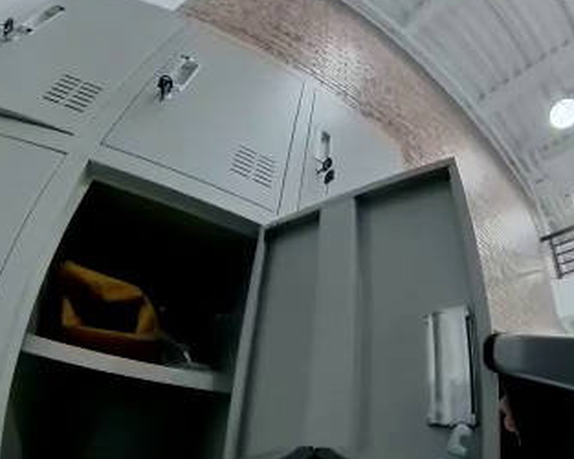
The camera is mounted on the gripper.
Question: Where along the depth axis is the point at (510, 358), counting from the camera in meters?
Answer: 0.117 m

Question: Find a door and give the pixel. Answer 'can't see it' if you can't see it.
Answer: (354, 320)

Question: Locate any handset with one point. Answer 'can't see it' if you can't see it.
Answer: can't see it

Question: What's the range from the camera to the point at (512, 179) in meters?
Answer: 3.747 m

